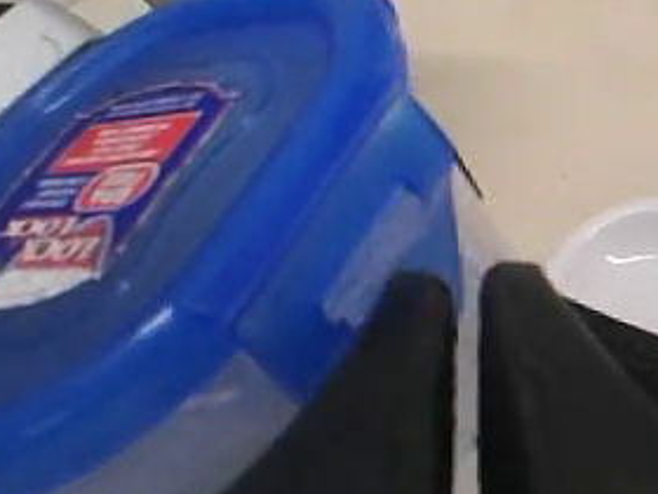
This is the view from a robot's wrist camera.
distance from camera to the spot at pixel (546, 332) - 0.10 m
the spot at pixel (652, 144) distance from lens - 0.44 m
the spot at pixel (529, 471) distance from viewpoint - 0.08 m
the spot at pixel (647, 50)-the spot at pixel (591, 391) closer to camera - the spot at pixel (591, 391)
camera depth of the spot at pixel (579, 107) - 0.48 m
